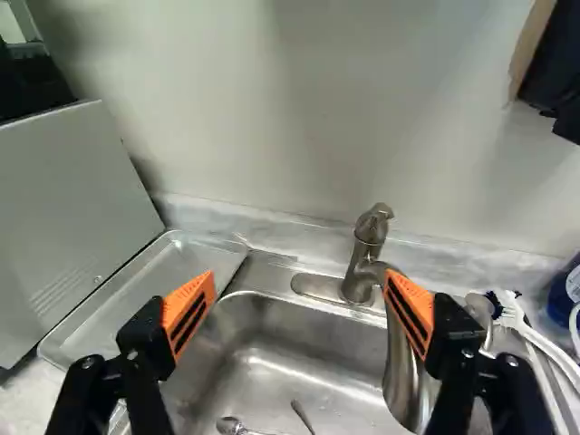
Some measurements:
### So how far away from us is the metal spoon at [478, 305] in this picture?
0.342 meters

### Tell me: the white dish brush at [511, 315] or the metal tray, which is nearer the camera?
The white dish brush

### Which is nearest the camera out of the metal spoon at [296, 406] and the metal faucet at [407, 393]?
The metal faucet

